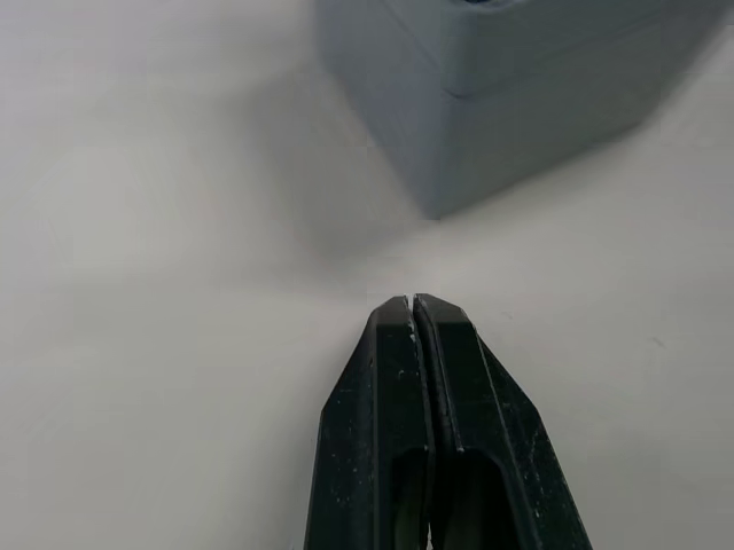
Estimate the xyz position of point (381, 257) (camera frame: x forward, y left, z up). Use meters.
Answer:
(0.119, -0.004, 0.005)

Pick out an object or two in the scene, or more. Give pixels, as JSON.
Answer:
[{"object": "grey box", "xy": [539, 132]}]

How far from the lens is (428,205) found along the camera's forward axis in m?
0.121

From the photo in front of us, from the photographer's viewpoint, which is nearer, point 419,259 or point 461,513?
point 461,513

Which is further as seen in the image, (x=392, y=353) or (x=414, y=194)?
(x=414, y=194)

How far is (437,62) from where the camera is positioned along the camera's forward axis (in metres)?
0.086

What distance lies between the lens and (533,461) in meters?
0.057

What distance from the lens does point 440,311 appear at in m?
0.081

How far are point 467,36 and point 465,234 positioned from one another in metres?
0.055

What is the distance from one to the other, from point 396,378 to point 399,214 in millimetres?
68

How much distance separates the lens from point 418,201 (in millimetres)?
125

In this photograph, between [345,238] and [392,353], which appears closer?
[392,353]

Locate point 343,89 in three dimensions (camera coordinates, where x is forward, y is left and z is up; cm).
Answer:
(14.4, 0.8, 5.9)

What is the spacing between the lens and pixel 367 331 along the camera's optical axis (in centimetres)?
7.7

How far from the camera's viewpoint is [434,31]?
0.082 metres

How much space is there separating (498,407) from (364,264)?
0.063 meters

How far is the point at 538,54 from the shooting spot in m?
0.087
